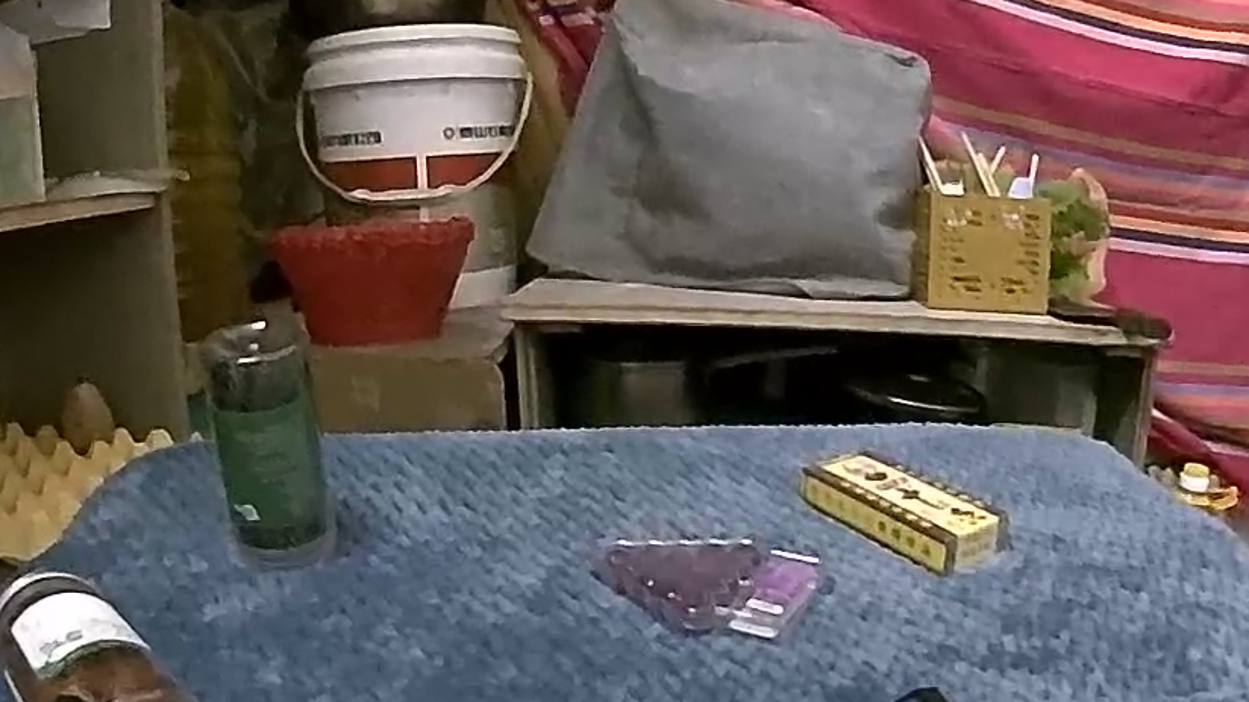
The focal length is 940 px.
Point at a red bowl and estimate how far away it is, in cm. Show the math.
Pixel: (367, 278)
Opposite edges: (287, 287), (459, 274)
Apparent span = sqrt((459 - 287)^2 + (287 - 274)^2) = 172 px
Physical span ≈ 19.0 cm
Depth = focal length * physical span / apparent span = 940 * 19.0 / 172 = 103.8 cm
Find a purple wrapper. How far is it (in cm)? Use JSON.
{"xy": [713, 589], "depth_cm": 43.4}
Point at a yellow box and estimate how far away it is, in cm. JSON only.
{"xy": [905, 513], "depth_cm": 47.9}
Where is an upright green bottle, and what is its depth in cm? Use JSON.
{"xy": [269, 449], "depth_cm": 47.1}
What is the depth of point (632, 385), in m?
1.103
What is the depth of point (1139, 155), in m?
1.149
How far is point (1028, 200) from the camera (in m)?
0.908
